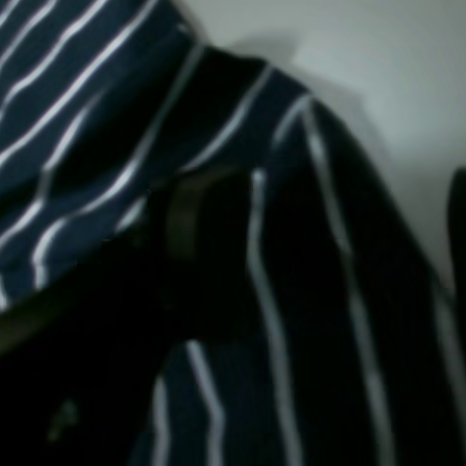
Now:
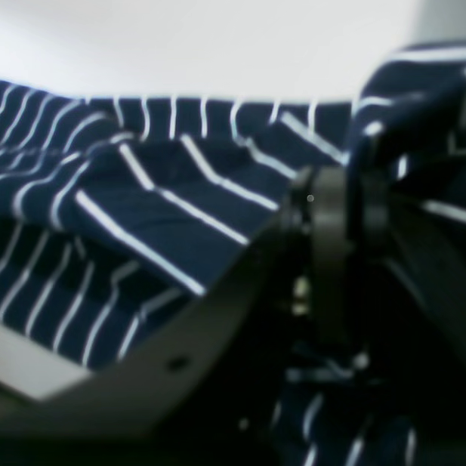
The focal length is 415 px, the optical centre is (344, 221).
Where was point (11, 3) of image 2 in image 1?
out of view
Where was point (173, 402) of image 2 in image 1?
on the gripper
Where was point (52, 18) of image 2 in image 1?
out of view
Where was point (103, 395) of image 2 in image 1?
on the gripper
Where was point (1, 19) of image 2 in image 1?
out of view
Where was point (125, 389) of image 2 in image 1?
on the gripper
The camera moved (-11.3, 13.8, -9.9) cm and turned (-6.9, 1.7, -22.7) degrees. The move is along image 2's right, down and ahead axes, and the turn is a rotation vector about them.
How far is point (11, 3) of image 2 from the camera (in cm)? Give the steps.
In image 1: out of view, so can't triangulate
Estimated depth ≈ 35.0 cm
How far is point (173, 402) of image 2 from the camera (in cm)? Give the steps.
In image 1: it moves with the camera, so can't triangulate
Estimated depth ≈ 5.0 cm
